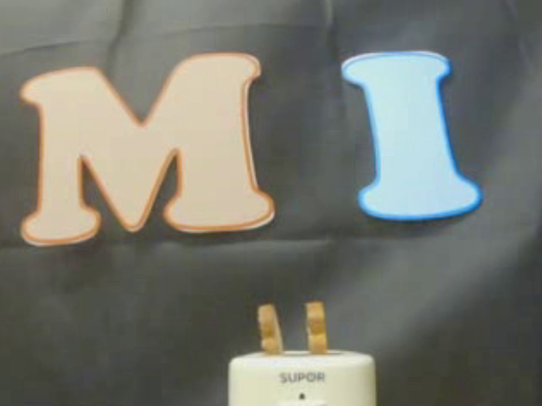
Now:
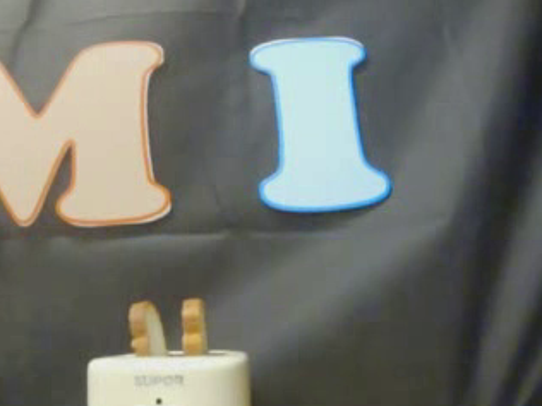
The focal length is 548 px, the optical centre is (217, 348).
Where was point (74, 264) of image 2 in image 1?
[182, 268]
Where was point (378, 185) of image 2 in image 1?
[469, 195]
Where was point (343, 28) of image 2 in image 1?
[427, 42]
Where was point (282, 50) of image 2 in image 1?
[372, 63]
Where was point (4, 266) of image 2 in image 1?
[111, 270]
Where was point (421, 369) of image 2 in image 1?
[510, 368]
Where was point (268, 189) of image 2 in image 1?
[367, 197]
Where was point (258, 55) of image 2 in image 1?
[349, 68]
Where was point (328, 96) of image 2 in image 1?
[418, 109]
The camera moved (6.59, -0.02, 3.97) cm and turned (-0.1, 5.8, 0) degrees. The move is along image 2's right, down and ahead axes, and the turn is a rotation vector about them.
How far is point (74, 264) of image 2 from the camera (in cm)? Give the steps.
In image 1: (182, 268)
Lens distortion: too large to triangulate
Estimated depth ≈ 69.4 cm
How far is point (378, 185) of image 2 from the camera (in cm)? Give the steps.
In image 1: (469, 195)
Lens distortion: too large to triangulate
Estimated depth ≈ 66.0 cm
